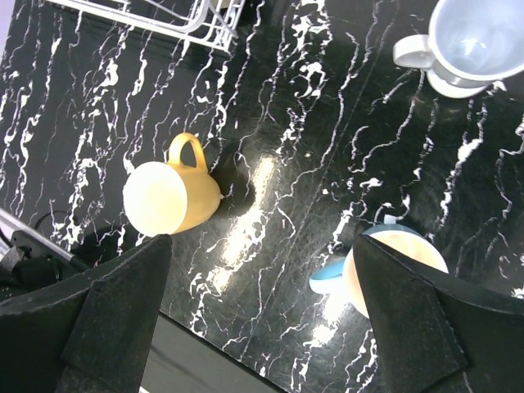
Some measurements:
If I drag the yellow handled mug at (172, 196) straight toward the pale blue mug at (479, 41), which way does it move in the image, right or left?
right

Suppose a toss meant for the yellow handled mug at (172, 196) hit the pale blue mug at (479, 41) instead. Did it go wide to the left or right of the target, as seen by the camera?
right

